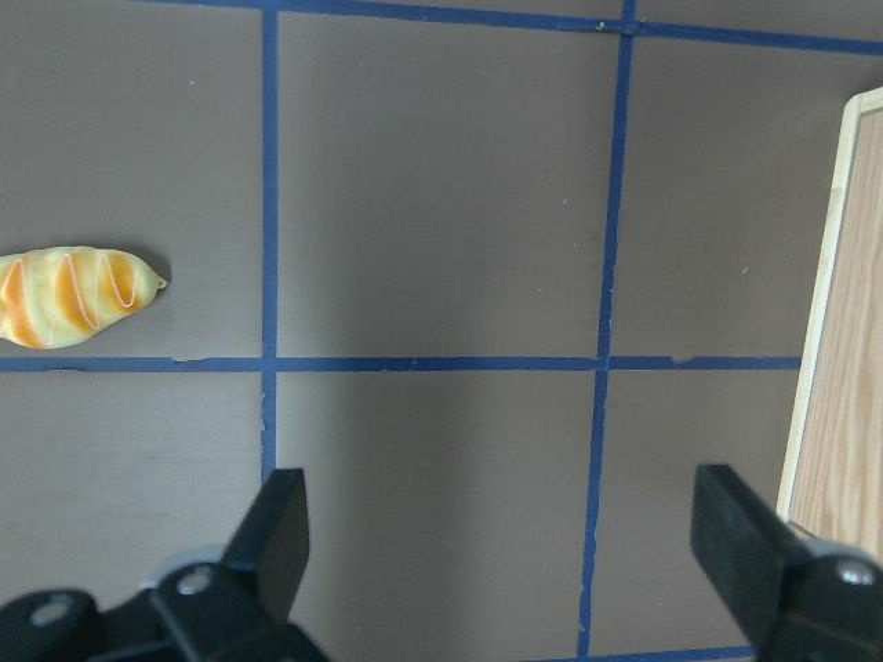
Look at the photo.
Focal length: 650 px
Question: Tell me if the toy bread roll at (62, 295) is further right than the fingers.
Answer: no

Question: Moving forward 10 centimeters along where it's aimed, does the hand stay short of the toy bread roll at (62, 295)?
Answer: yes

